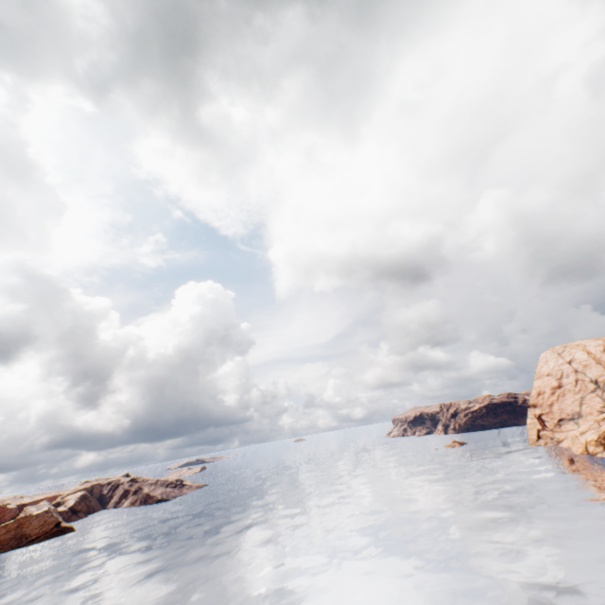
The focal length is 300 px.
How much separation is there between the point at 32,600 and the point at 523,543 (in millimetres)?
69260

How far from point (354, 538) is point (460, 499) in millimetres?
22941

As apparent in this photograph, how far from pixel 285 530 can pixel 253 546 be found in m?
7.30

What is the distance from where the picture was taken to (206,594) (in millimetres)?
37906

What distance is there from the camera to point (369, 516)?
55.4 metres

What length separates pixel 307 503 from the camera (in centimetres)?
7194

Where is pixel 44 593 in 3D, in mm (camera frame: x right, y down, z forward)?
(-40156, 45314, 47156)

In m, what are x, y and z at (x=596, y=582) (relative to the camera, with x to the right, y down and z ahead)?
(26.50, 25.31, 27.31)

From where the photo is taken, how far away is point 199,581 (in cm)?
4156

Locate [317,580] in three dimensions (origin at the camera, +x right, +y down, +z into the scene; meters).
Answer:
(1.76, 33.39, 36.28)

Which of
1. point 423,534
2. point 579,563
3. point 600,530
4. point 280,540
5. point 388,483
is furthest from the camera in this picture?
point 388,483

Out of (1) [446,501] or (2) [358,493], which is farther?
(2) [358,493]

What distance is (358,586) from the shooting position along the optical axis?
3353cm

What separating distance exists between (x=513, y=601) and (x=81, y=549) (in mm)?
83992

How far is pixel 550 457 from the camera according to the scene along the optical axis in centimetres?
7425

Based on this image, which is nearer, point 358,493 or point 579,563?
point 579,563

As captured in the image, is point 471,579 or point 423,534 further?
point 423,534

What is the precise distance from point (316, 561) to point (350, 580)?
794 cm

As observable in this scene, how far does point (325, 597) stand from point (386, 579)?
7.03 m

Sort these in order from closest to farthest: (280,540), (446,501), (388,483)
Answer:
(280,540)
(446,501)
(388,483)

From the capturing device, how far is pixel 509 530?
40.2 meters

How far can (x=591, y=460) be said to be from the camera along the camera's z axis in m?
65.1

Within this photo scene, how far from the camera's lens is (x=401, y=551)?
39750 mm
